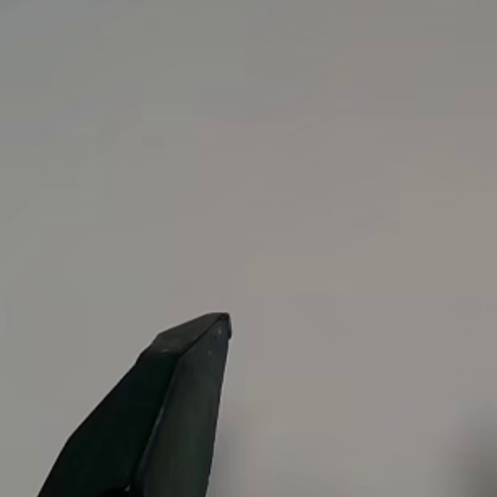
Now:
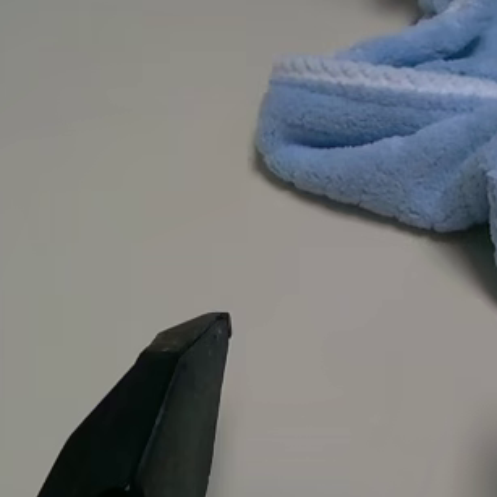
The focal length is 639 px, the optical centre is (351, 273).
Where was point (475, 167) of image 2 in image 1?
out of view
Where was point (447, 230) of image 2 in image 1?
out of view
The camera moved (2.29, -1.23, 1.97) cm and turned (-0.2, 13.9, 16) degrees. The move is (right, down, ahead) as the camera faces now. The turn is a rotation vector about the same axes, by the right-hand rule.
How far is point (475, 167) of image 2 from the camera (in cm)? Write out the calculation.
Match in image 1: out of view, so can't triangulate
Estimated depth ≈ 18.2 cm
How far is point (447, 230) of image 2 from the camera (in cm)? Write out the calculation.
Match in image 1: out of view, so can't triangulate
Estimated depth ≈ 20.2 cm
